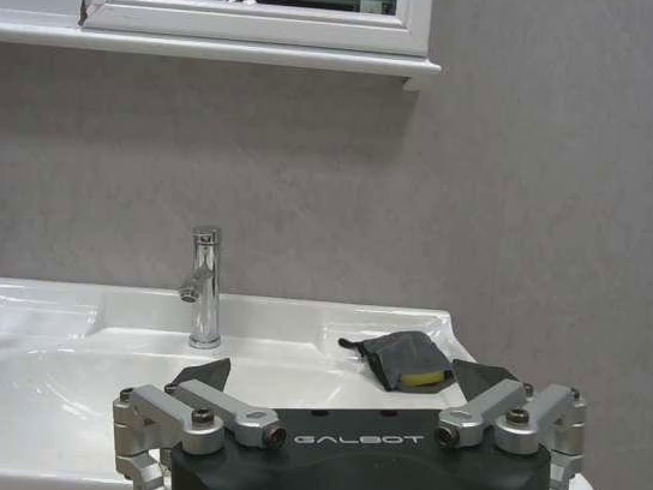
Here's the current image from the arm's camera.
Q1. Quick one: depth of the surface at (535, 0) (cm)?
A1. approx. 76.6 cm

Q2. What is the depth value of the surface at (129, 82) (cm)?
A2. approx. 76.0 cm

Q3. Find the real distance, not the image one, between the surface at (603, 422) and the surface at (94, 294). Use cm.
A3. approx. 93.4 cm

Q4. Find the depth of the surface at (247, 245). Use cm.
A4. approx. 79.8 cm

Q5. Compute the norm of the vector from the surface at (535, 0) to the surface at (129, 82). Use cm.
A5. approx. 66.9 cm

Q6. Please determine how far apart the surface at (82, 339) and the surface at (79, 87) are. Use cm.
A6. approx. 40.7 cm

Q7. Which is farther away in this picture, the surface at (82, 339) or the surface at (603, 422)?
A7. the surface at (603, 422)

